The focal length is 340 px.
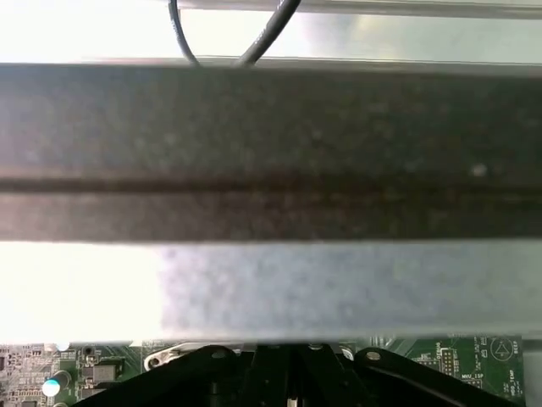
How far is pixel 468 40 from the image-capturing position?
23.0 centimetres

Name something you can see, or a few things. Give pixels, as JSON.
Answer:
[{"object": "case walls", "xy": [271, 153]}]

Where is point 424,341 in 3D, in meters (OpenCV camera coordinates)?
(0.081, 0.069, 0.174)

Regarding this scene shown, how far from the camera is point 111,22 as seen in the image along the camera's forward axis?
0.696ft

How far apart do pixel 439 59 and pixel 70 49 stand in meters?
0.244

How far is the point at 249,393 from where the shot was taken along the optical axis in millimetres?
80

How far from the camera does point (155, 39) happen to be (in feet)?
0.703

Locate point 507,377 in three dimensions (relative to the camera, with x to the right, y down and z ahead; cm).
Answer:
(12.6, 8.9, 17.5)

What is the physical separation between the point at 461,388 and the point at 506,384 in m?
0.128

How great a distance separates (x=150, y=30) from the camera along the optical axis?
0.214m

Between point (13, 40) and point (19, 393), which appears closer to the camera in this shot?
point (19, 393)

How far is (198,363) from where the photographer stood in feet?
0.327

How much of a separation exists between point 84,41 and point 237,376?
0.219 meters

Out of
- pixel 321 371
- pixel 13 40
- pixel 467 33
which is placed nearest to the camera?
pixel 321 371

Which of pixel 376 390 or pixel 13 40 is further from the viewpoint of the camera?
pixel 13 40

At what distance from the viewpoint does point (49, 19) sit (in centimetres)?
20.9

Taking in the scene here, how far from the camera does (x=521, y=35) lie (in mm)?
232

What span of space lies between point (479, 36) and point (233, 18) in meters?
0.170
